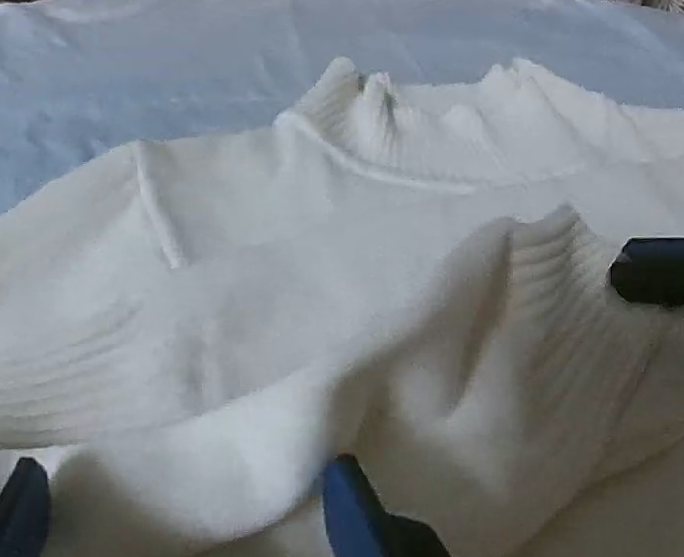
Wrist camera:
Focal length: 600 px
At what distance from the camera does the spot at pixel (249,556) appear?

11.8 cm

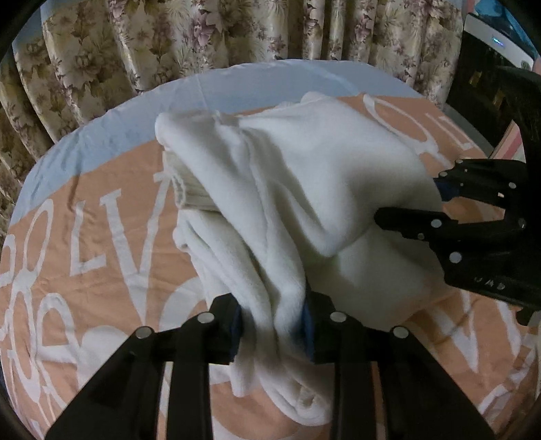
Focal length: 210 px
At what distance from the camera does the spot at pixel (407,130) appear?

25.9 cm

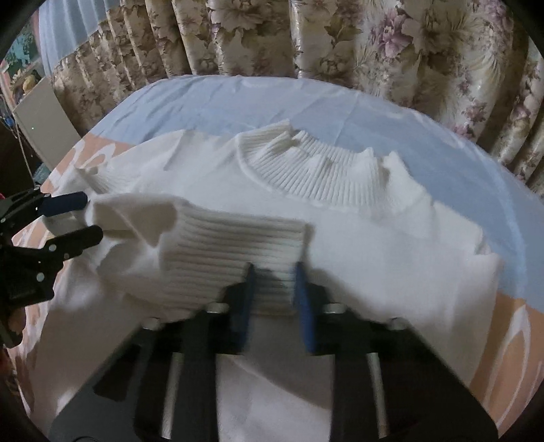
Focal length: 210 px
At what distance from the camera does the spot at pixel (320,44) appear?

37.8 cm

